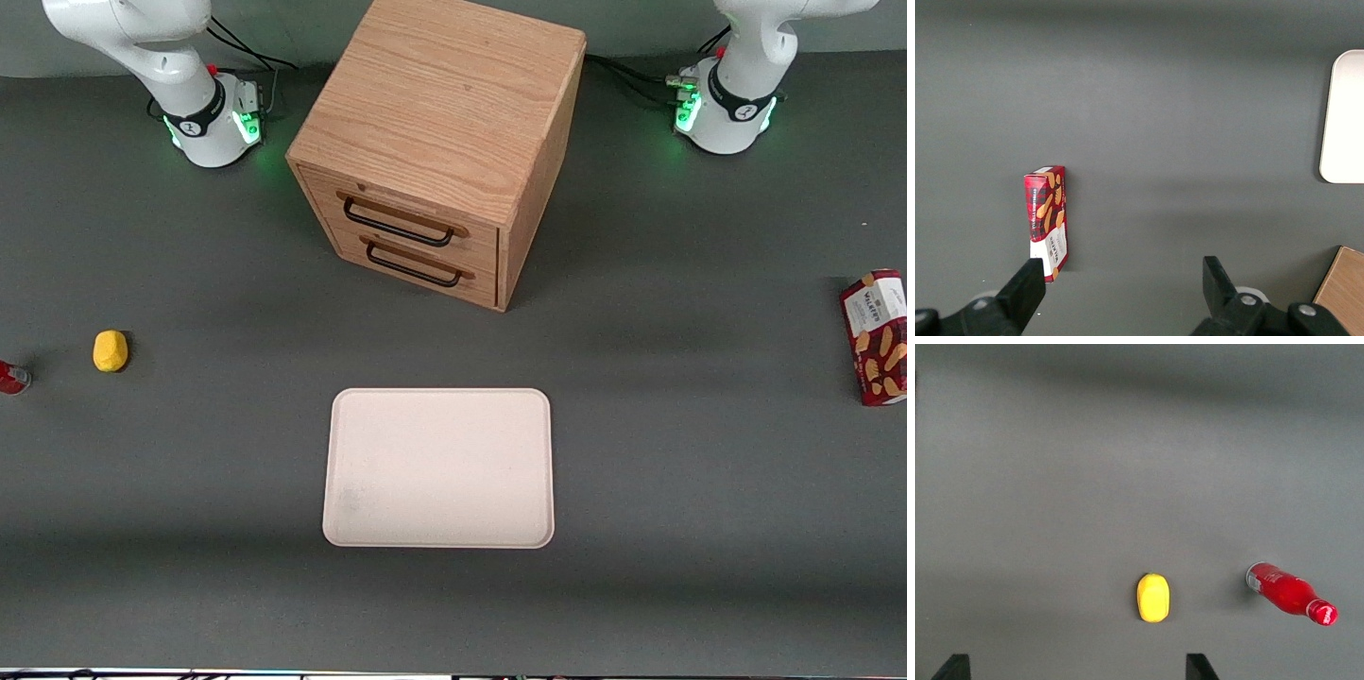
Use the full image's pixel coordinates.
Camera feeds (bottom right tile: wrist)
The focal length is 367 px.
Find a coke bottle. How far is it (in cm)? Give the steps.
Pixel: (1291, 593)
Edges: (1284, 610), (1300, 578)
Size in the image = sqrt((1300 - 1284)**2 + (610 - 578)**2) = 36 px
Real size ~ 5.1 cm
Distance = focal length * real size / size in the image = 367 * 5.1 / 36 = 52.0 cm
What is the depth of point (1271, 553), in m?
0.606
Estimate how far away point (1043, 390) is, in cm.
57.0
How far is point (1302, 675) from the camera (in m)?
0.636
